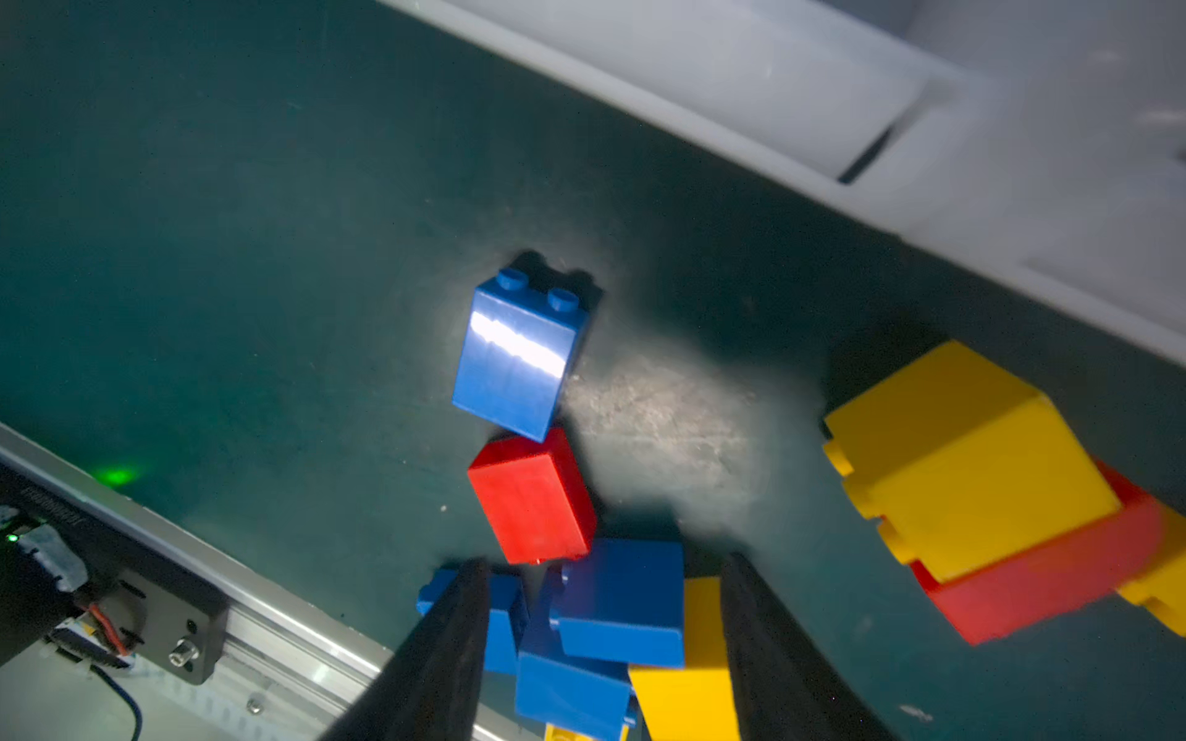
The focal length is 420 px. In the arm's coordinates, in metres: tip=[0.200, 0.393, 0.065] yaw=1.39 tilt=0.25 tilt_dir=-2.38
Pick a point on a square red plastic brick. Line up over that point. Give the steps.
Square red plastic brick: pixel (525, 477)
Spot straight below the gripper: (621, 451)
Offset right in the picture ~ -0.030 m
Offset up in the picture ~ -0.004 m
Picture right, in the arm's axes = (cos(yaw), sin(yaw)) = (cos(1.39), sin(1.39)) = (0.180, 0.984)
Picture up, in the arm's axes = (-sin(yaw), cos(yaw)) = (-0.984, 0.180)
Move = offset right * picture right + offset up * picture up = -0.030 * (0.180, 0.984) + (-0.004) * (-0.984, 0.180) = (-0.001, -0.030) m
Target = tip + move = (0.200, 0.393) + (-0.001, -0.030) = (0.199, 0.363) m
Length of the move = sqrt((-0.001)**2 + (-0.030)**2) = 0.030 m
Lined up before the move (within 0.02 m)? 0.030 >= 0.02, so no
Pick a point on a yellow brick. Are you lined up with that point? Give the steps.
Yellow brick: pixel (957, 456)
Spot straight below the gripper: (621, 451)
Offset right in the picture ~ 0.080 m
Offset up in the picture ~ 0.026 m
Picture right, in the arm's axes = (cos(yaw), sin(yaw)) = (cos(1.39), sin(1.39)) = (0.180, 0.984)
Picture up, in the arm's axes = (-sin(yaw), cos(yaw)) = (-0.984, 0.180)
Move = offset right * picture right + offset up * picture up = 0.080 * (0.180, 0.984) + 0.026 * (-0.984, 0.180) = (-0.011, 0.083) m
Target = tip + move = (0.200, 0.393) + (-0.011, 0.083) = (0.189, 0.476) m
Length of the move = sqrt((-0.011)**2 + 0.083**2) = 0.084 m
Lined up (within 0.02 m)? 0.084 >= 0.02, so no
